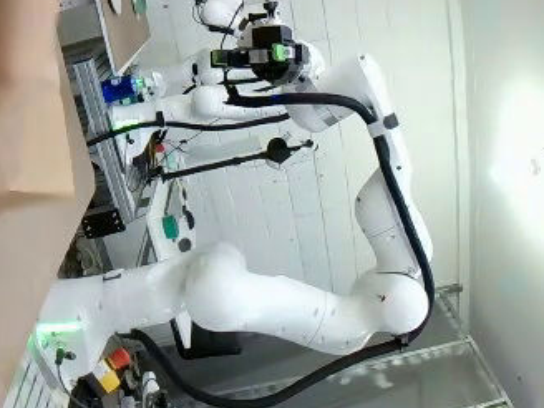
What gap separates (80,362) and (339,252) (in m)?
2.942

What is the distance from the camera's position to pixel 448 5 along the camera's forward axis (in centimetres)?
328.2

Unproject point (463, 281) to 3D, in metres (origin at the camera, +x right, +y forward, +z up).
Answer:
(1.367, 4.094, -0.531)

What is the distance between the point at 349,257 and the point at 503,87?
1.486 meters

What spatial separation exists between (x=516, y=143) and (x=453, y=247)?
41.29 inches

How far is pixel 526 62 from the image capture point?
9.444 feet

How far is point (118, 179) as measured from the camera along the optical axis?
197.8 centimetres

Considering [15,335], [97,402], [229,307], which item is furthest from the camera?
[97,402]

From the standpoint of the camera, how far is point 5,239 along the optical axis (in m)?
0.658

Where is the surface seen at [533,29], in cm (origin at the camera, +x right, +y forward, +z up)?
(130.5, 275.6, 90.8)

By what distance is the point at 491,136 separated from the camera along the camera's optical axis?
3.385 m

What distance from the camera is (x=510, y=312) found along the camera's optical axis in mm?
3592

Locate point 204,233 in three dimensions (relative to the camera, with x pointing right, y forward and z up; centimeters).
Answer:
(-41.3, 366.1, -17.4)

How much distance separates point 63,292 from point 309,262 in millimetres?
2942

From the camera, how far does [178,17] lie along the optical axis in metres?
3.054

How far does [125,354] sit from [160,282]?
0.268 m

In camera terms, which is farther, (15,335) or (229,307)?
(229,307)

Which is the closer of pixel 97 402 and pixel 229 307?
pixel 229 307

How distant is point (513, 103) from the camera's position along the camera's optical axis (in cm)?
308.9

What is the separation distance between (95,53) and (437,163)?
242.0 centimetres

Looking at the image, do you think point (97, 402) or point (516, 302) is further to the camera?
point (516, 302)

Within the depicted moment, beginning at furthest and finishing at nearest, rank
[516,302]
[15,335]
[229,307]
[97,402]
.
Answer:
[516,302], [97,402], [229,307], [15,335]

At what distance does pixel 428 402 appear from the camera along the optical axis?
3.721 m
